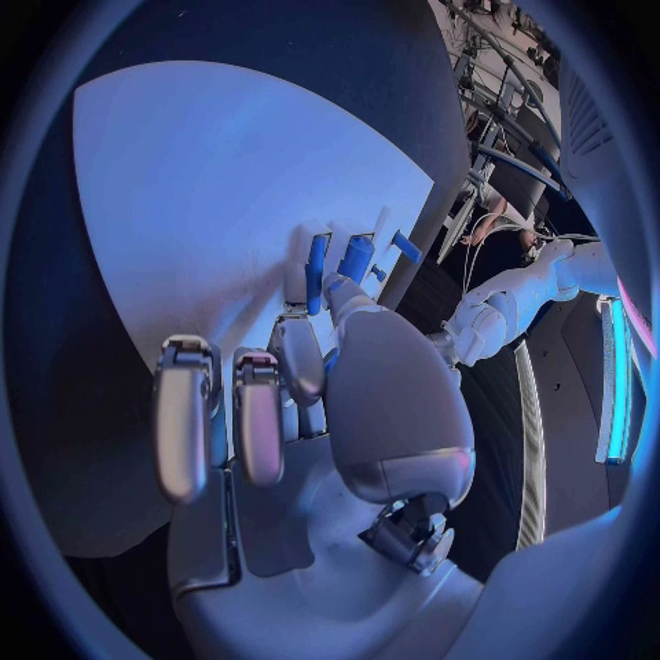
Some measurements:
For this image, determine the depth of the board at (206, 194). Its depth is about 0.064 m.
Estimate the true distance between the board at (206, 194) and the blue block at (318, 268). About 0.080 m, straight-line.
farther from camera: pixel (436, 216) or the blue block at (318, 268)? Pixel (436, 216) is more distant.
Need the closer of pixel (321, 131) and pixel (483, 428) to the camera. Pixel (321, 131) is closest.
At what distance from the camera does pixel (261, 343) appear? Around 0.163 m.
What distance separates pixel (318, 238) from the camera? Pixel (318, 238) sits about 0.117 m away.
Work out how far pixel (200, 234) is from the camera's viewpoint. 0.072 m or so.
